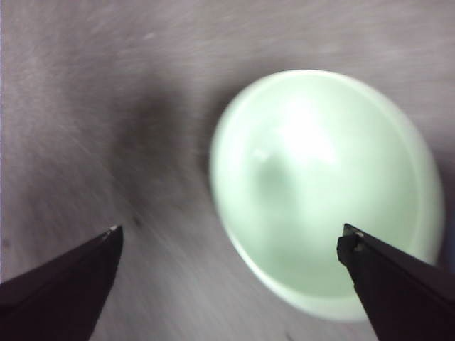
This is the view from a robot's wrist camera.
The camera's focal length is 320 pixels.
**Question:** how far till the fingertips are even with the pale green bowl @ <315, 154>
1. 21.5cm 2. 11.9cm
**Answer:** 2.

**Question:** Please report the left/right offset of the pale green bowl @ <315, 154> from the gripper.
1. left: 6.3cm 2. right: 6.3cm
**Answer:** 2.

